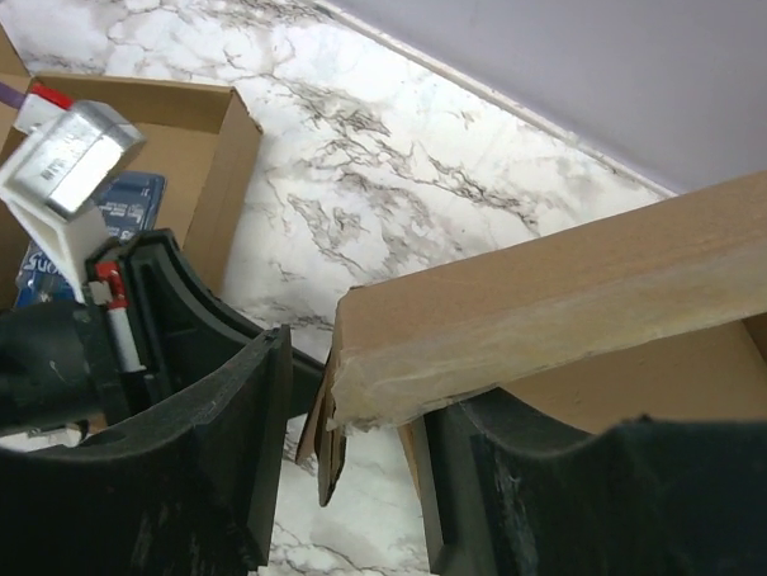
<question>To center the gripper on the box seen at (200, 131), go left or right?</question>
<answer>left</answer>
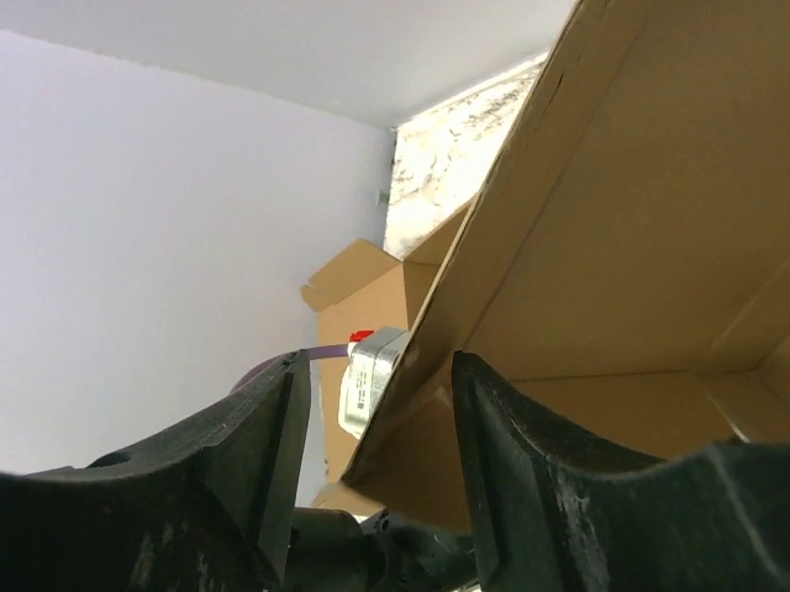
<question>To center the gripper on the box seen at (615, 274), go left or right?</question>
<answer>right</answer>
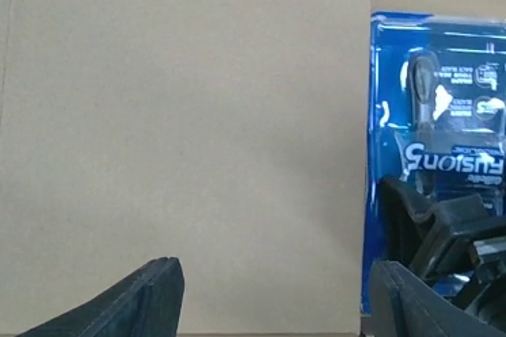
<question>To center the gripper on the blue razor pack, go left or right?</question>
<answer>right</answer>
